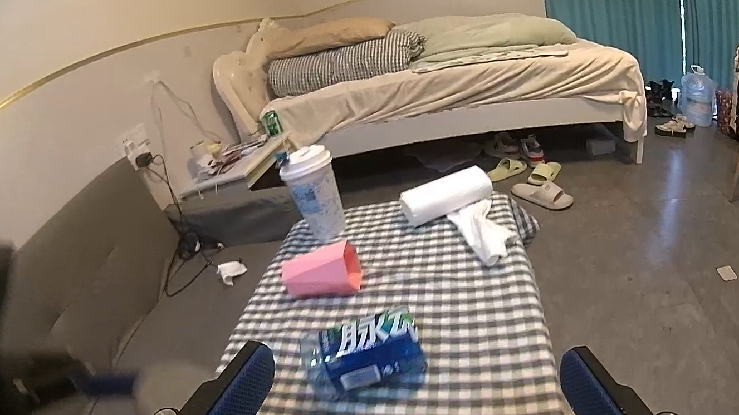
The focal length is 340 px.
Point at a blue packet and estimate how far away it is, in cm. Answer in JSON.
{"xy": [365, 352], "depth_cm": 28.5}
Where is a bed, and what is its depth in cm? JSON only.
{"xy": [446, 95], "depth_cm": 147.2}
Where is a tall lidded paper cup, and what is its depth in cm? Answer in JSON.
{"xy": [314, 194], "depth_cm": 50.2}
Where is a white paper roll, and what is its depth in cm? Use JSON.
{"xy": [446, 200], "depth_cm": 51.8}
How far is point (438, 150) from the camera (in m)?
1.92
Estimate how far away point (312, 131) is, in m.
1.60
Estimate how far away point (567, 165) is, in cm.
165.4
